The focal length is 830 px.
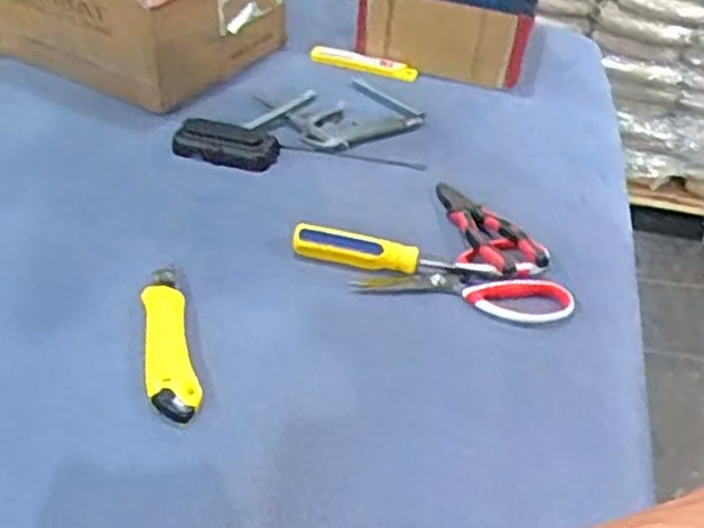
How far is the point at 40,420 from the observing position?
24.30 inches

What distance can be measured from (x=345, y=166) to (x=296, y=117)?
0.304 ft

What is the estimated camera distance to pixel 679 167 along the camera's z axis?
2.05m

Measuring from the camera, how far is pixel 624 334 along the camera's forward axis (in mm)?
715

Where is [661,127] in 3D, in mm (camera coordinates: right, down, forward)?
(718, -317, 1918)

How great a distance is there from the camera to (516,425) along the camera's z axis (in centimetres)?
64.5

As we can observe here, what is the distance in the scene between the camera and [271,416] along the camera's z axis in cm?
62.8

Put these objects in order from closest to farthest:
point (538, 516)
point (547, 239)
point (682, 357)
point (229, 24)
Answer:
point (538, 516) < point (547, 239) < point (229, 24) < point (682, 357)

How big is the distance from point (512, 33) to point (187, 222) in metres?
0.47

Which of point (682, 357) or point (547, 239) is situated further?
point (682, 357)

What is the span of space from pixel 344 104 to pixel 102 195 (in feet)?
0.95

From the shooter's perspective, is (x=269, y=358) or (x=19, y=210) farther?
(x=19, y=210)

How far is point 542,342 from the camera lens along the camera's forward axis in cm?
70.9

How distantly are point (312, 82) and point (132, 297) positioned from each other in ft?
1.22

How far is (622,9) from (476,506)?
4.766 ft

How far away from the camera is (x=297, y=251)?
30.71 inches

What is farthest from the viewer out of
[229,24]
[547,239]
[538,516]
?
[229,24]

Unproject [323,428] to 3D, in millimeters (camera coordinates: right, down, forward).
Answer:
(-21, 123, 626)

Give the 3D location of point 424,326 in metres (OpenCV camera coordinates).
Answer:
(0.061, 0.053, 0.705)

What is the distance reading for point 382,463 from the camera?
0.61 meters

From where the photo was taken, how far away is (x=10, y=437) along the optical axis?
605 mm

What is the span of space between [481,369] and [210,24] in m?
0.53

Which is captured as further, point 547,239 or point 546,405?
point 547,239
